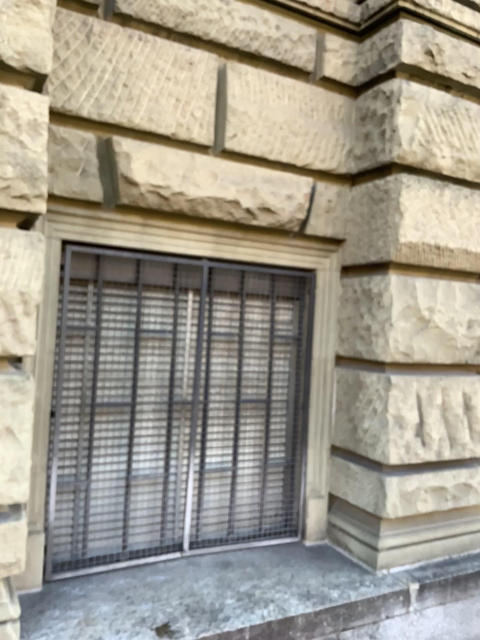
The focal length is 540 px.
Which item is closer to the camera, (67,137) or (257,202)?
(67,137)

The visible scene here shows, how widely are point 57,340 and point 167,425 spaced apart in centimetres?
75

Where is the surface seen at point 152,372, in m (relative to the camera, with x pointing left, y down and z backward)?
(0.45, 0.31, -2.80)

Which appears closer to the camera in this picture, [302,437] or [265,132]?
[265,132]

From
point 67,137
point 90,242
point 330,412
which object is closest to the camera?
point 67,137

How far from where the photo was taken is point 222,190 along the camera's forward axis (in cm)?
259

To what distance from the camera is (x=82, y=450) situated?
8.46ft

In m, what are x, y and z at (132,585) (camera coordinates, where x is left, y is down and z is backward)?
(0.48, 1.21, -2.41)

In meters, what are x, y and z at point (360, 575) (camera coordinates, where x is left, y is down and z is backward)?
(-0.59, 1.28, -2.64)

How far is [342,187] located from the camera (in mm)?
2982

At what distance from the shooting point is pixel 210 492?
2.97m

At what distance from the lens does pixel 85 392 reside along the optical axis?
2.59 metres

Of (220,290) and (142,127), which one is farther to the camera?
(220,290)

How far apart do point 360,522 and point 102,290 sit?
1783mm

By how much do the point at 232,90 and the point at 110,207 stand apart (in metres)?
0.89

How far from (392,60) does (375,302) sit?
129 centimetres

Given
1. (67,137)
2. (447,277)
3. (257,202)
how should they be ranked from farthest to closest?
(447,277)
(257,202)
(67,137)

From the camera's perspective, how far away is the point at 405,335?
2771 millimetres

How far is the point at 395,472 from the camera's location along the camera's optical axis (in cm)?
274

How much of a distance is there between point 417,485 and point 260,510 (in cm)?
90

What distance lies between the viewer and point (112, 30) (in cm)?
241

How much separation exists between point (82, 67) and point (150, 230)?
76 centimetres

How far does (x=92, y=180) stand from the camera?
2385 millimetres
